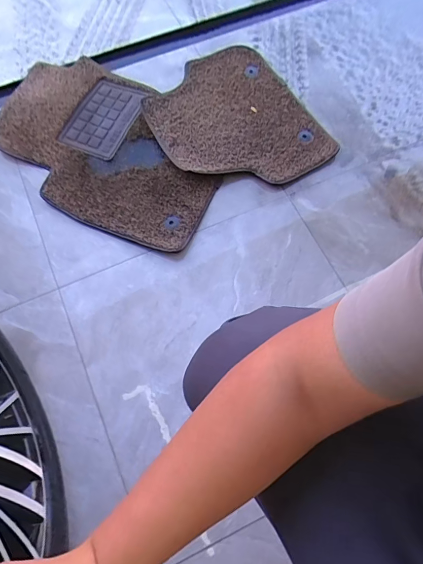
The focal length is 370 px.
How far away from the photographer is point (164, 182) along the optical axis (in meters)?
0.940

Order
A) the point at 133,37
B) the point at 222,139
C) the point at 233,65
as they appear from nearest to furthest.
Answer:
the point at 222,139 < the point at 233,65 < the point at 133,37

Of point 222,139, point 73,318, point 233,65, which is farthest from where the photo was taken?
point 233,65

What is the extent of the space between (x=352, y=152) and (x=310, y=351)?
0.798 metres

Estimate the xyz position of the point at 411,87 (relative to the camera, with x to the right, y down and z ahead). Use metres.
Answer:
(0.517, -0.503, 0.967)

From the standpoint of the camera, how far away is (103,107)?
1.038 meters

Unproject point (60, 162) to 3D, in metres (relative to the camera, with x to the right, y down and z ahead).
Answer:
(-0.390, -0.310, 0.965)

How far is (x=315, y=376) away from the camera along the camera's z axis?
288 millimetres

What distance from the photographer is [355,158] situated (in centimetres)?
93.6

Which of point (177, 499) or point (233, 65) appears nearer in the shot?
point (177, 499)

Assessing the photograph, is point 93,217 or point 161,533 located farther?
point 93,217

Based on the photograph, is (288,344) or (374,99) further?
(374,99)

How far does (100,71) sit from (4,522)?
109.4 centimetres

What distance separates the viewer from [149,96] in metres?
1.025

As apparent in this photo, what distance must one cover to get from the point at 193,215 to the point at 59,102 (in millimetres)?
510

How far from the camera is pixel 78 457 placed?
72.6 cm

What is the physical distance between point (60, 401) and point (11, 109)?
2.643 ft

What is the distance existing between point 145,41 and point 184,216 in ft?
2.411

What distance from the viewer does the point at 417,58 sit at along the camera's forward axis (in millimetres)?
981

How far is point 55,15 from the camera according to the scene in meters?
1.183

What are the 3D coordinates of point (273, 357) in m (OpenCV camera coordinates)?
(0.052, 0.063, 0.312)

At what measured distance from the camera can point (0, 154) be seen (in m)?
0.980

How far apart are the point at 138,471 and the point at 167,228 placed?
20.64 inches
